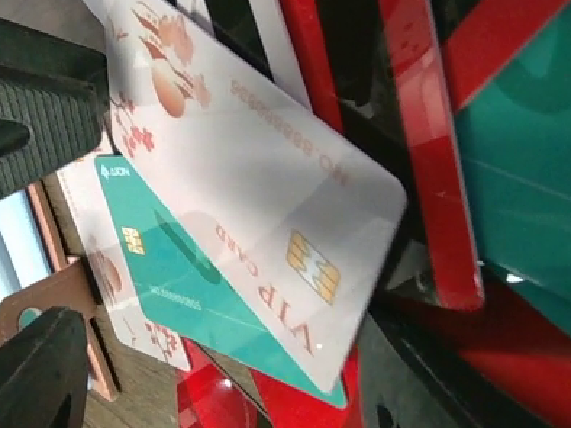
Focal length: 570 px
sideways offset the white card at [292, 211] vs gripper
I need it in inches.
0.5in right, more or less.
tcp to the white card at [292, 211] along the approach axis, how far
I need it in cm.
Estimated 1.1cm.
